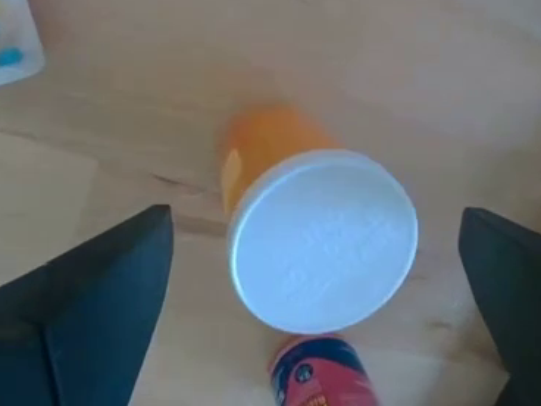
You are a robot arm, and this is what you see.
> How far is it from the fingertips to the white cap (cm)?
0.5 cm
